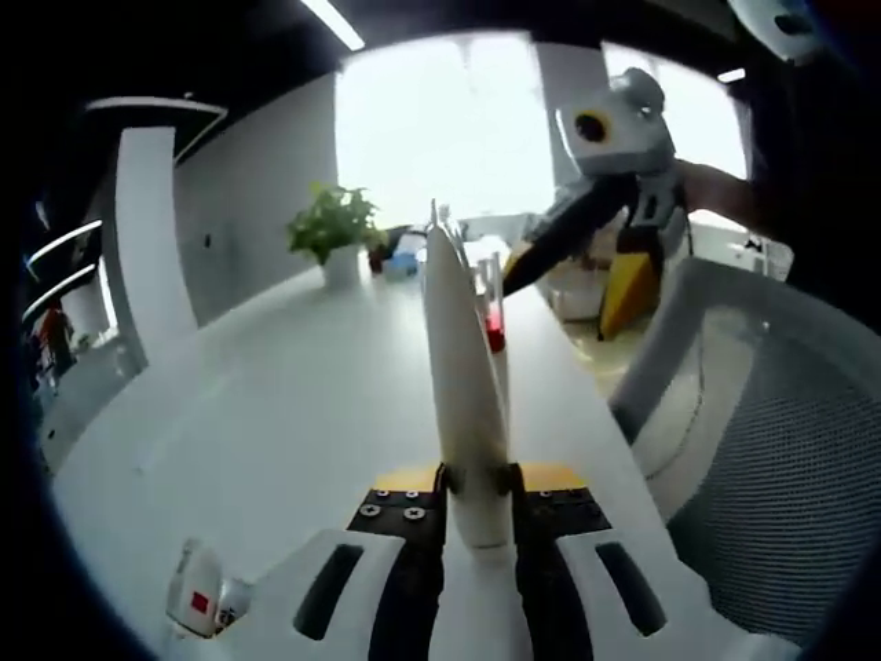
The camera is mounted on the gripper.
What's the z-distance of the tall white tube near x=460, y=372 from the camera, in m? Estimated at 0.086 m.
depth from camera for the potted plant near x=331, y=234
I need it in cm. Estimated at 82.1 cm.
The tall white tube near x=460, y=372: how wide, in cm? I'd say 2.0 cm.
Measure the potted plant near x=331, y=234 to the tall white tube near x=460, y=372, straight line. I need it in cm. approx 92.4 cm
